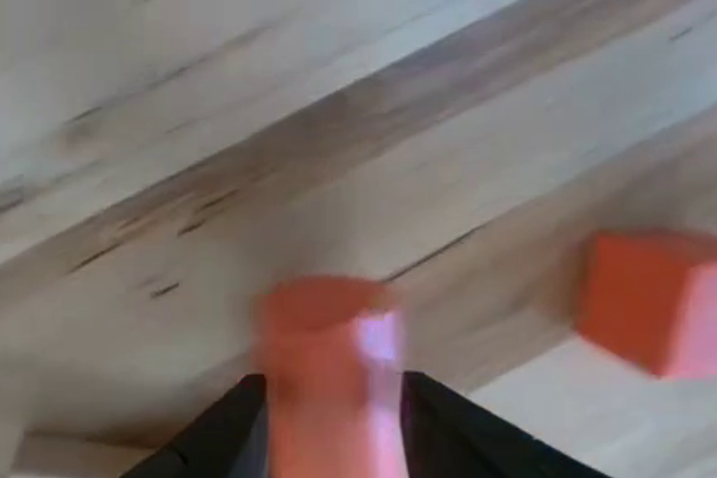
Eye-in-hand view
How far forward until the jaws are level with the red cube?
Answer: Roughly 1.0 in
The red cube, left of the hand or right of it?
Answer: Right
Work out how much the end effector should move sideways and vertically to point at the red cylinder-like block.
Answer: Left: 0.1 in and down: 0.5 in
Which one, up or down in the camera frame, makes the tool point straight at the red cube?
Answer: Up
